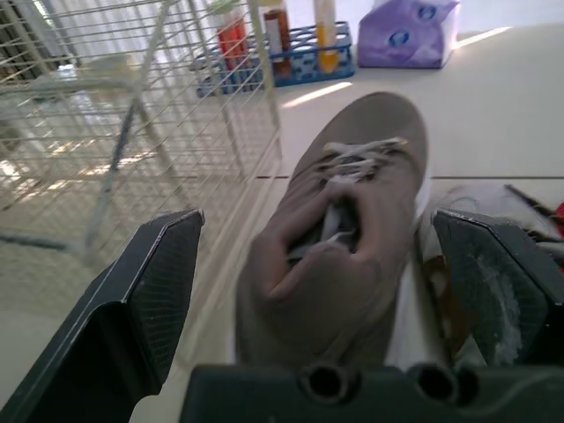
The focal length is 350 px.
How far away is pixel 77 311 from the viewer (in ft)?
0.193

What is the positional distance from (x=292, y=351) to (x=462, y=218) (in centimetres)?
6.0

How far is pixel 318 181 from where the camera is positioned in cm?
17.1

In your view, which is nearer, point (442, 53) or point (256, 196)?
point (256, 196)

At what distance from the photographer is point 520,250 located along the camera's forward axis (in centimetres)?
7.0

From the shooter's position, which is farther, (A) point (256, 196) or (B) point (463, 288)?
(A) point (256, 196)

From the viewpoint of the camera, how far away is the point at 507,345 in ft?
0.222

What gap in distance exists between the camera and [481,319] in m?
0.076

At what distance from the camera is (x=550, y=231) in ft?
0.540

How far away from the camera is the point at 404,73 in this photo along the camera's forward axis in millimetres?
456

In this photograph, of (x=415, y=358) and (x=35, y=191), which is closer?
(x=415, y=358)

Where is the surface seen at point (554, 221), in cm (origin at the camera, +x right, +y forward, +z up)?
(14.4, 17.5, -0.6)

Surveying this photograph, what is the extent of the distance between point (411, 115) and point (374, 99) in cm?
3.5

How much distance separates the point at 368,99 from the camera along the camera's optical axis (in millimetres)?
256

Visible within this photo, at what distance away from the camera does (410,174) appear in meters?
0.180

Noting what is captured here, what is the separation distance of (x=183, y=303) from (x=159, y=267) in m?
0.016

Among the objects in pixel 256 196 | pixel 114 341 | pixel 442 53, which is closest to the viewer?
pixel 114 341

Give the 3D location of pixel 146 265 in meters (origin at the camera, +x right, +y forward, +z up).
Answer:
(-0.027, 0.068, -0.011)

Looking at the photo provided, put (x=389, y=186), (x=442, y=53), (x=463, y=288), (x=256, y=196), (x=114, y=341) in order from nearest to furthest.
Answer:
1. (x=114, y=341)
2. (x=463, y=288)
3. (x=389, y=186)
4. (x=256, y=196)
5. (x=442, y=53)

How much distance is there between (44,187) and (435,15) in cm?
50.1

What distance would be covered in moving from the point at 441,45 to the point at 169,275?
1.584 feet

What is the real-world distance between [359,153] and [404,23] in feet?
1.107

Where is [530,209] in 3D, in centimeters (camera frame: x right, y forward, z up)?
(13.8, 18.6, 0.0)
